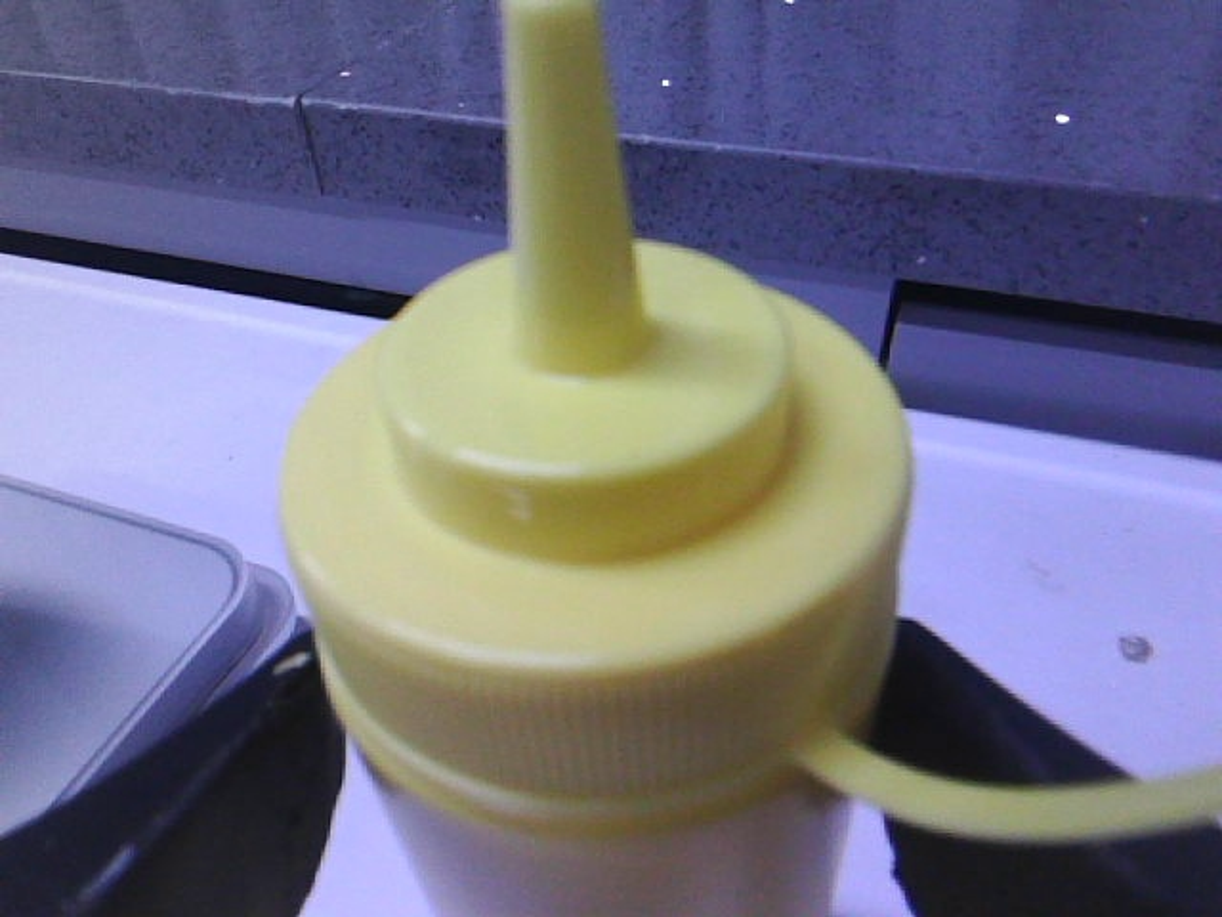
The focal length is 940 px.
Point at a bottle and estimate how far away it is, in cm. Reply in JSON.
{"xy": [596, 497], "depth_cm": 6.9}
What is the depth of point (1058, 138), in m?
0.304
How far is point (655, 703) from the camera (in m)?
0.069
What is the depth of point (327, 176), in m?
0.387
